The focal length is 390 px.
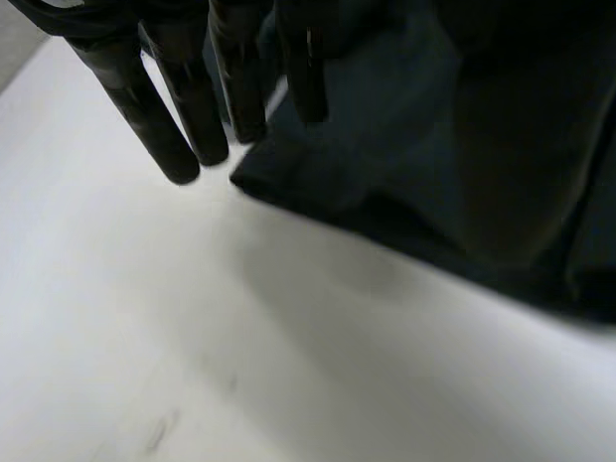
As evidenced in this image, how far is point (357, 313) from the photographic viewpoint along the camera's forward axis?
210 mm

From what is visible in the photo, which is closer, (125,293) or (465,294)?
(465,294)

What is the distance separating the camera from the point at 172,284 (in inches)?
10.44

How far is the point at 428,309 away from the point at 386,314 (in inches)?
0.85

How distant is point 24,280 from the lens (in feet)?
1.052

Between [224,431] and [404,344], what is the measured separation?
0.107m

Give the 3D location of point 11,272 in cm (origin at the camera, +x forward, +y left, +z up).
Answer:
(33.1, 25.5, -3.6)

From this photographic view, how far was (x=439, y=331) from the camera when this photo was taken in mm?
194

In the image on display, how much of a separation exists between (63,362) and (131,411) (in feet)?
0.243

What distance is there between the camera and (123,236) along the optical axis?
12.04 inches

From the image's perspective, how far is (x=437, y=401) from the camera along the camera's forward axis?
0.591 feet

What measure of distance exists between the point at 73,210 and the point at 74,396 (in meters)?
0.171

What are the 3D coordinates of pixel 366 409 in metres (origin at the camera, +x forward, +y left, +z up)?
(0.188, -0.028, -0.087)

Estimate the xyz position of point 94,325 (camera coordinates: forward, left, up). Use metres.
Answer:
(0.270, 0.149, -0.066)

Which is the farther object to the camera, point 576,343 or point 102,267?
point 102,267

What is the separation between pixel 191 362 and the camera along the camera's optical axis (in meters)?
0.231

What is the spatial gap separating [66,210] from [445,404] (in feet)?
1.131

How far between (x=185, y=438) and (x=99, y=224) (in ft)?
0.645

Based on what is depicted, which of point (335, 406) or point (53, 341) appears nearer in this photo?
point (335, 406)

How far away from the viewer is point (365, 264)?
8.73 inches

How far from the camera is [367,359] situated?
0.651ft
